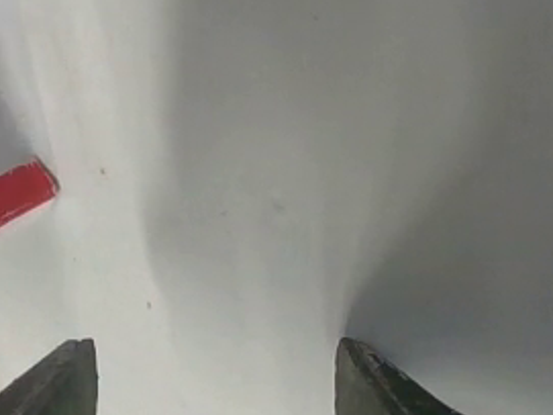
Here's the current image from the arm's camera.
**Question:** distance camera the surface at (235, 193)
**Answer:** 15.0 cm

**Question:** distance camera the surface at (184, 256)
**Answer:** 16.7 cm

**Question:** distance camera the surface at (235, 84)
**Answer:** 13.9 cm

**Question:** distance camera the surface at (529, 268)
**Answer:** 12.1 cm

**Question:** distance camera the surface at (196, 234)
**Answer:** 16.2 cm

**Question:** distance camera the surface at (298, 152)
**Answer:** 13.7 cm

